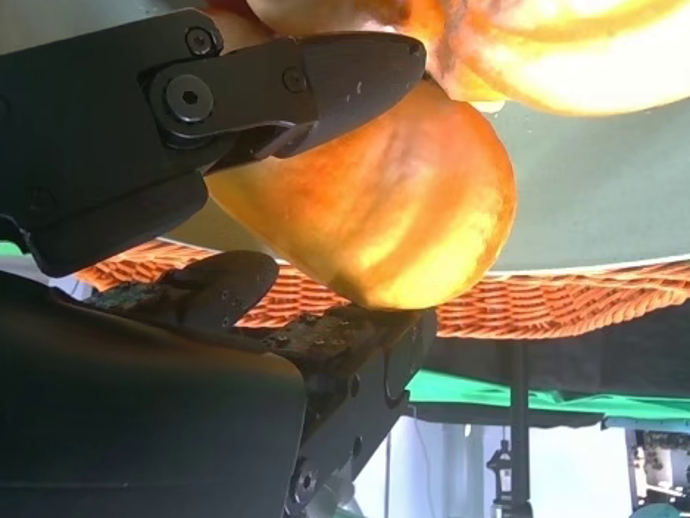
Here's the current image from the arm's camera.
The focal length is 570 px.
Query: Is the spot at pixel (470, 504) set back farther from the camera than the bread located at (374, 205)?
Options: Yes | No
Result: Yes
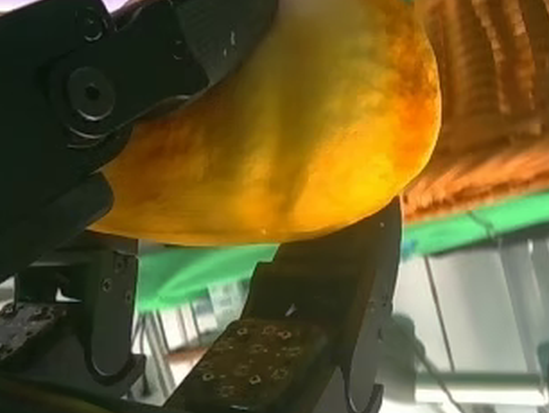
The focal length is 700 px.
Query: Is the roll located at (296, 106) set back farther from the camera than the spot at pixel (474, 232)?
Options: No | Yes
Result: No
